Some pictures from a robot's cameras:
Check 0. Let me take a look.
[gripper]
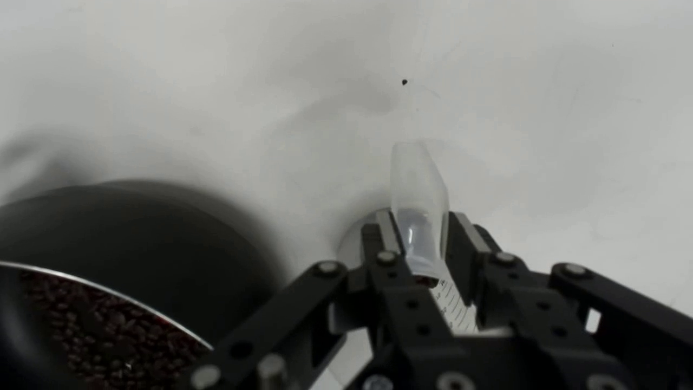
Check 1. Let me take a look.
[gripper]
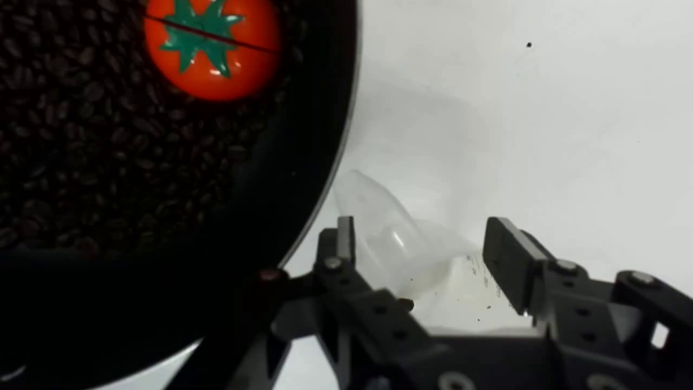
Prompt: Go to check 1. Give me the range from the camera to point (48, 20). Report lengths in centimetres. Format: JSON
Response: {"answer_cm": 19.5}

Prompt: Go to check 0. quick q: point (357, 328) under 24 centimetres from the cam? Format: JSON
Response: {"answer": true}

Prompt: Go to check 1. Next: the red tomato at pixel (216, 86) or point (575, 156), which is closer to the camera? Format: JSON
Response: {"answer": "red tomato at pixel (216, 86)"}

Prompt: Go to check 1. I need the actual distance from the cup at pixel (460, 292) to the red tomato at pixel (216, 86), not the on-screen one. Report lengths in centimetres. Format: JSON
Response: {"answer_cm": 21.0}

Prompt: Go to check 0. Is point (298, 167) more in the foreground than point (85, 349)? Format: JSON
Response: {"answer": true}

